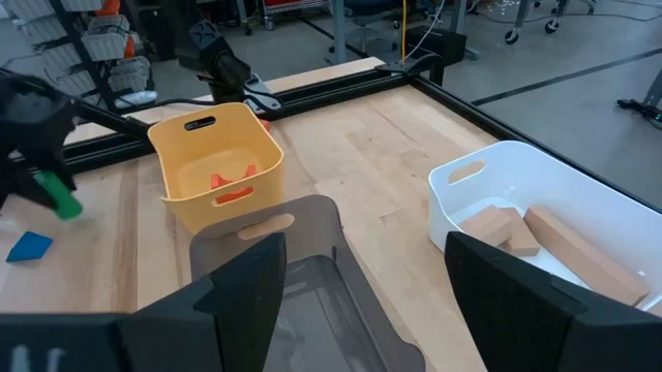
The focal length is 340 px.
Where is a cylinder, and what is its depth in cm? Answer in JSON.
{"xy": [57, 197], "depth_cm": 40.5}
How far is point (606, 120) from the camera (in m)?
2.06
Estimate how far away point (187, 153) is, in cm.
50.3
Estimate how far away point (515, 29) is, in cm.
311.4
